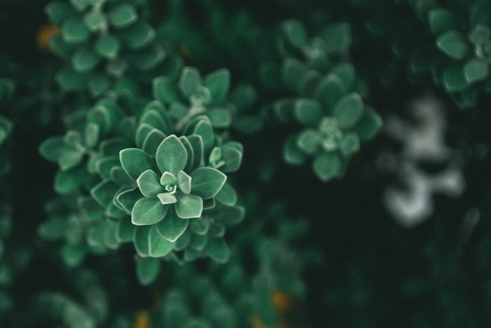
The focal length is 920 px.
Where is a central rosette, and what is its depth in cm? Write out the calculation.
Position in the image: (171, 185)
Edge pixels: (161, 234), (183, 137)
Apparent size = √((183 − 161)² + (234 − 137)²) = 99 px
Real size ≈ 5.0 cm
Depth = focal length × real size / apparent size = 920 × 5.0 / 99 = 46.5 cm
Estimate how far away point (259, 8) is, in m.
0.62
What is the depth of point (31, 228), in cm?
59.4
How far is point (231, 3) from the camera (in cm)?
61.2
